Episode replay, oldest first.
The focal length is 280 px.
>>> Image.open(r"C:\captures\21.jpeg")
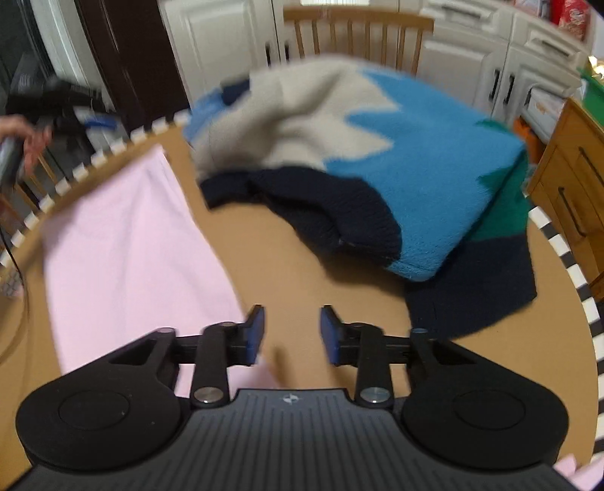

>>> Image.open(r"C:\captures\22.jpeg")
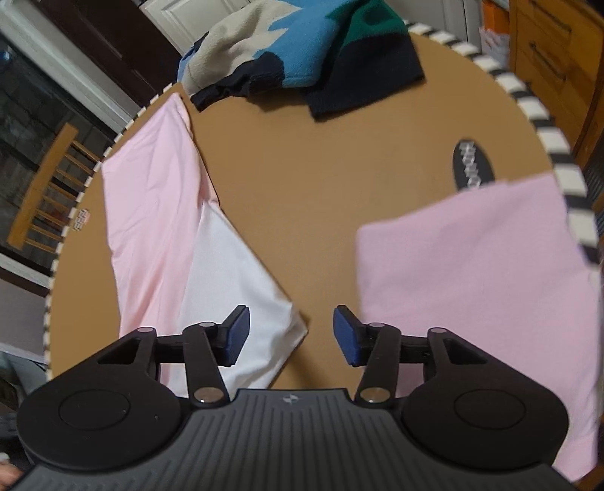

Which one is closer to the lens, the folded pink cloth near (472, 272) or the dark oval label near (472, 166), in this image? The folded pink cloth is the nearer one.
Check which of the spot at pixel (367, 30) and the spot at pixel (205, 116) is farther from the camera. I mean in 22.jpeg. The spot at pixel (205, 116).
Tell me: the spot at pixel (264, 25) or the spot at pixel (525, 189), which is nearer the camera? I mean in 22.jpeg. It looks like the spot at pixel (525, 189) is nearer.
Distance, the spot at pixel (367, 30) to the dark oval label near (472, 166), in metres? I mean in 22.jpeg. About 0.19 metres.
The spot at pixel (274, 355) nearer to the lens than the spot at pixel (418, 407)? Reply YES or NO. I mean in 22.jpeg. NO
